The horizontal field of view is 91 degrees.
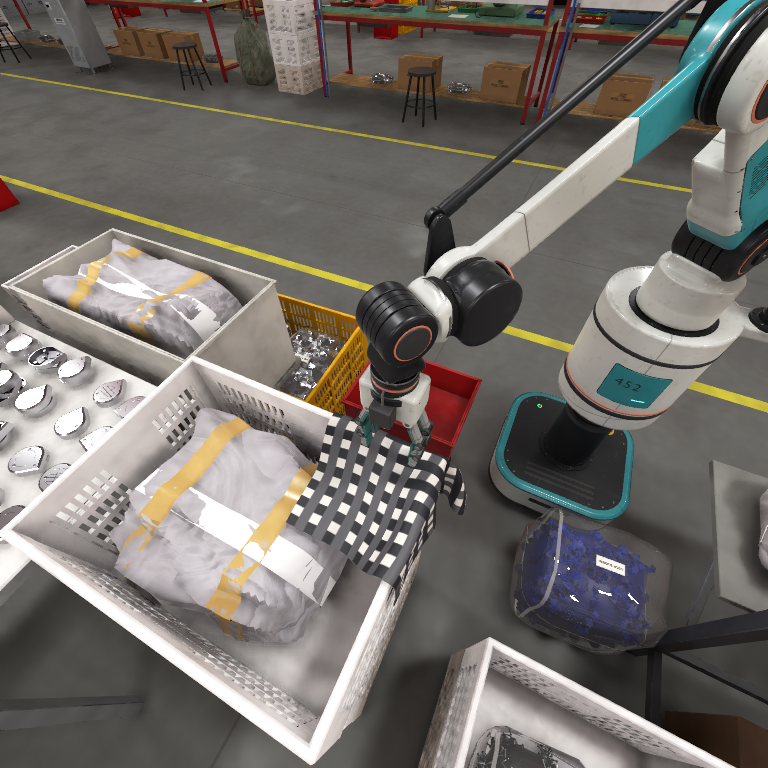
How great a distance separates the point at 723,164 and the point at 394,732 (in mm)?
1471

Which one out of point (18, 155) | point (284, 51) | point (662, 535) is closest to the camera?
point (662, 535)

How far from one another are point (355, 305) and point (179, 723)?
75.18 inches

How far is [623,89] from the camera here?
11.929ft

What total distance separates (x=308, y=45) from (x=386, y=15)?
156.5cm

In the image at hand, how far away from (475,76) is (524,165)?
3072mm

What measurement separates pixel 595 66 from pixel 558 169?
3.969m

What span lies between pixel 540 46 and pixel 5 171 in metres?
5.215

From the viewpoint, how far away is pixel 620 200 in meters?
3.038

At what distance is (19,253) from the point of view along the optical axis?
2.653 metres

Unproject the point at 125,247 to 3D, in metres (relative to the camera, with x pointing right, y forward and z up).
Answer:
(-0.789, 1.151, 0.417)

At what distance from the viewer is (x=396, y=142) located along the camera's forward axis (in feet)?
12.694

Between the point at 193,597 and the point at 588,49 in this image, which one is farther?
the point at 588,49

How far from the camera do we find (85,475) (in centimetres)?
67.1

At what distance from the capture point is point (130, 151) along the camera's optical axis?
3.800 metres

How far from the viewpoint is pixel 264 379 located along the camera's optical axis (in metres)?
1.185

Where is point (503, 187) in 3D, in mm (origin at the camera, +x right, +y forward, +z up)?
(1016, 3206, 1671)

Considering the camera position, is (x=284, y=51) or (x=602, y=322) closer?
(x=602, y=322)

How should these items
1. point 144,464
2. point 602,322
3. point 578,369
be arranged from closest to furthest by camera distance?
point 144,464 < point 602,322 < point 578,369

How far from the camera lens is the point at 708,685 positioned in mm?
1132

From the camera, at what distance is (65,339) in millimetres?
1199

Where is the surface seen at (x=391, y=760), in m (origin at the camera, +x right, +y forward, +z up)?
(0.021, 1.040, -1.038)

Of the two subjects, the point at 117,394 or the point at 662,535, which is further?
the point at 662,535
